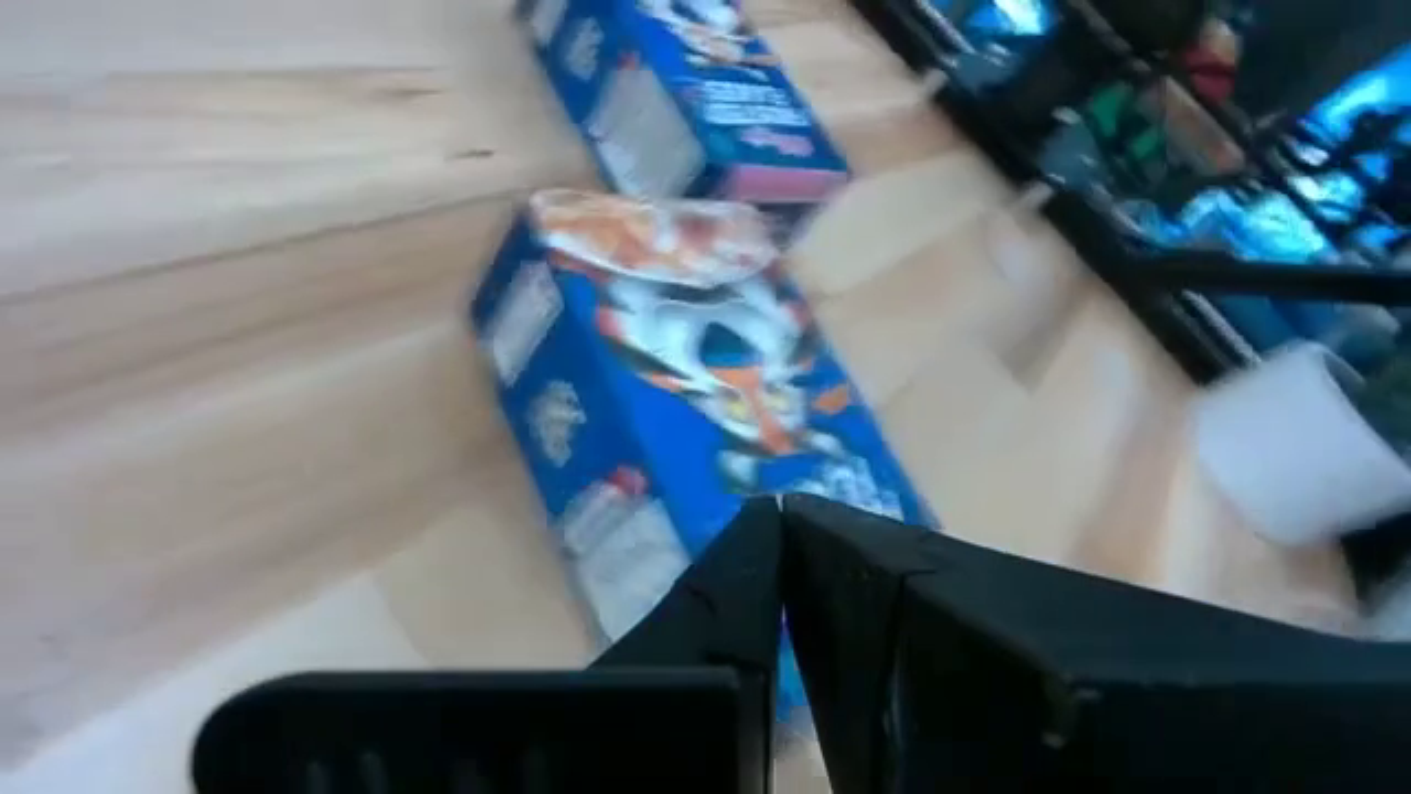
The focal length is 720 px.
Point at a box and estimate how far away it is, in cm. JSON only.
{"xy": [684, 404], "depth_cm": 14.3}
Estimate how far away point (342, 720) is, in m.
0.04
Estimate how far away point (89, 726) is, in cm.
10.7
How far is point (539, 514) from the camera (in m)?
0.17
